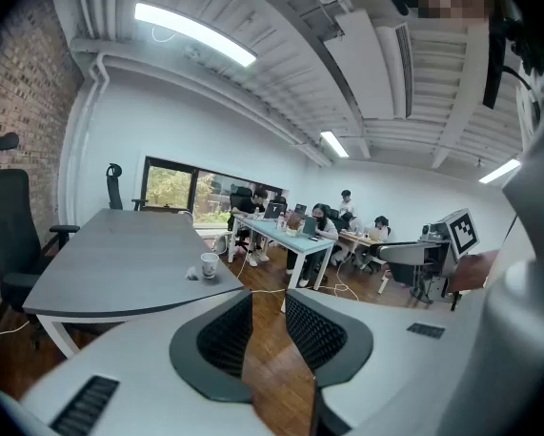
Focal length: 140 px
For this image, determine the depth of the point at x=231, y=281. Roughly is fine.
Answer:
2 feet
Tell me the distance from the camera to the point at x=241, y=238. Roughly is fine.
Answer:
8 feet
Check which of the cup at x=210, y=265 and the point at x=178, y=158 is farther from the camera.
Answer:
the point at x=178, y=158
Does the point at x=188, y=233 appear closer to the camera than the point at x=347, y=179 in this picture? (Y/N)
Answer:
Y
